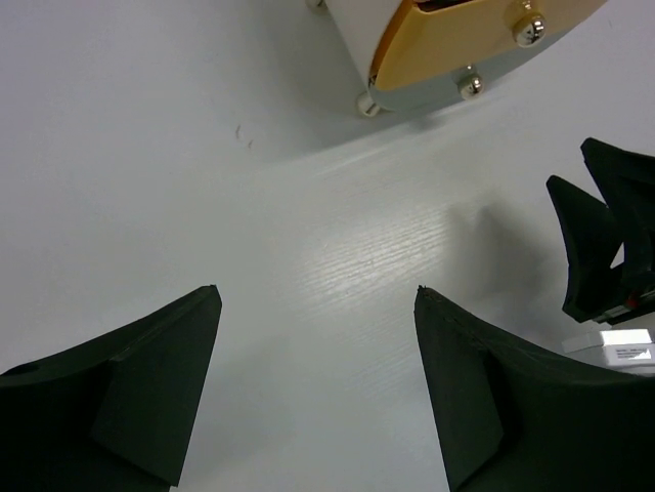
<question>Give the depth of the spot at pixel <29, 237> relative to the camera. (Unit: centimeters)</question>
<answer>The spot at pixel <29, 237> sits about 33.2cm away.</answer>
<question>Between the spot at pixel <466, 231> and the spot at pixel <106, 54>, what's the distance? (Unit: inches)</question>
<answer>Roughly 15.1in in a straight line.</answer>
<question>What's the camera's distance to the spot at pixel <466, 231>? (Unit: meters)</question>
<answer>Looks like 0.404m.</answer>
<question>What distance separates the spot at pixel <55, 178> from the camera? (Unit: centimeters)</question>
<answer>Somewhere near 34.3cm.</answer>
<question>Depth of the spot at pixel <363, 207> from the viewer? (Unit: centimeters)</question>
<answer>It's 38.9cm away.</answer>
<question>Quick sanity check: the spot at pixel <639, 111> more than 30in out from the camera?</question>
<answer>no</answer>
